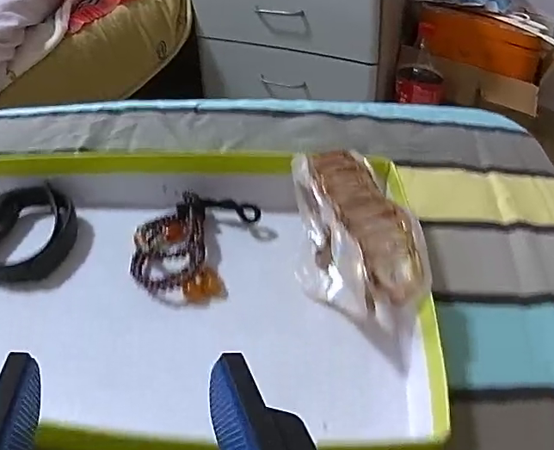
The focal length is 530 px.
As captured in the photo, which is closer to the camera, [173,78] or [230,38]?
[230,38]

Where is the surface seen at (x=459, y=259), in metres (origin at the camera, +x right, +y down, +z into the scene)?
(0.095, 0.017, 0.261)

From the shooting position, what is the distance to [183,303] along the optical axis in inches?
9.15

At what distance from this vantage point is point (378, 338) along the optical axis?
0.22m

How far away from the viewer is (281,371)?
21.0 centimetres

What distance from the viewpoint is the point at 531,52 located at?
1.01m

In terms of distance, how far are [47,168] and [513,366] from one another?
254mm

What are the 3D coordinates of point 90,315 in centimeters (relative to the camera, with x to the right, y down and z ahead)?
(-8.2, 4.1, 22.4)

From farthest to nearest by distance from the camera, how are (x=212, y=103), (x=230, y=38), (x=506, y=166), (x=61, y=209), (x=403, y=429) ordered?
(x=230, y=38), (x=212, y=103), (x=506, y=166), (x=61, y=209), (x=403, y=429)

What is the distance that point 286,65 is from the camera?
1.02 meters

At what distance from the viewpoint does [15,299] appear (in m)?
0.23

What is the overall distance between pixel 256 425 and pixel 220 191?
193 millimetres

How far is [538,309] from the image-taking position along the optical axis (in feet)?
0.78

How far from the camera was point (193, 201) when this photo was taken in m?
0.26

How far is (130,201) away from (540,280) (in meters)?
0.22

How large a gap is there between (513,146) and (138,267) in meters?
0.26

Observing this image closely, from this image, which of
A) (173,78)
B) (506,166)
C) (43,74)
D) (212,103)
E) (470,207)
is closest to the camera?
(470,207)

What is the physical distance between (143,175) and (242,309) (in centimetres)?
9.2

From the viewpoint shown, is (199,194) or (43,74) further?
(43,74)

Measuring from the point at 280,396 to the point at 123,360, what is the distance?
6.6 centimetres

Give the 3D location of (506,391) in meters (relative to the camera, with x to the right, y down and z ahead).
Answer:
(0.102, 0.067, 0.204)

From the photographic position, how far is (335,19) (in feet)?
3.00

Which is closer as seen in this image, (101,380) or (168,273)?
(101,380)
